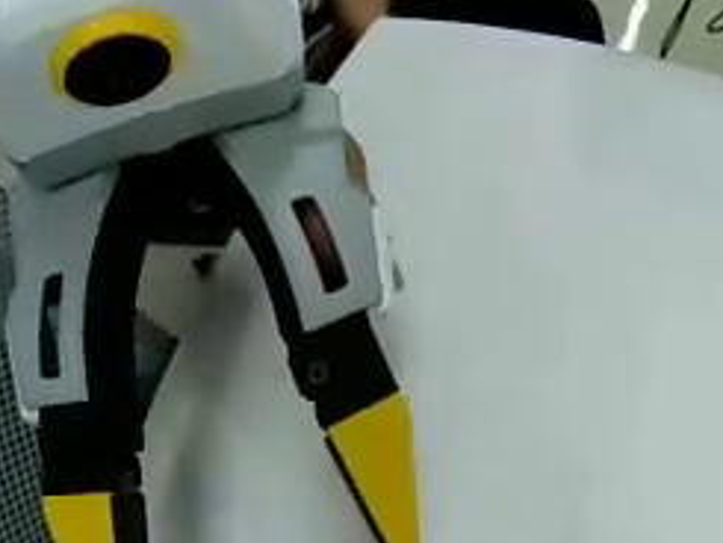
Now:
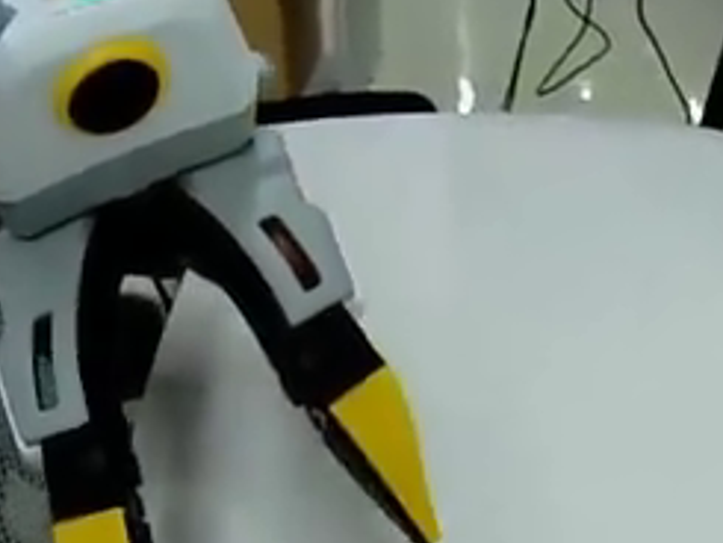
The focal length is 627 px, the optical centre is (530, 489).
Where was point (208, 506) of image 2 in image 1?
[225, 465]
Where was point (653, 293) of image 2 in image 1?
out of view
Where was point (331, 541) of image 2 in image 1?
[339, 538]
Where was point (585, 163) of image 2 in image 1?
out of view
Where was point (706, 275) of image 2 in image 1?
out of view
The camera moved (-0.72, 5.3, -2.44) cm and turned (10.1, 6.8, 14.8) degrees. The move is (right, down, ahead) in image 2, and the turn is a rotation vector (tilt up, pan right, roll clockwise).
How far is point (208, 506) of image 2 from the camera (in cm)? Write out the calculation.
Same point in image 1: (225, 465)
Lens distortion: too large to triangulate
Depth by eye: about 22.1 cm
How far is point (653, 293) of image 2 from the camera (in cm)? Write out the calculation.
Same point in image 1: out of view, so can't triangulate
Depth by eye: about 30.4 cm
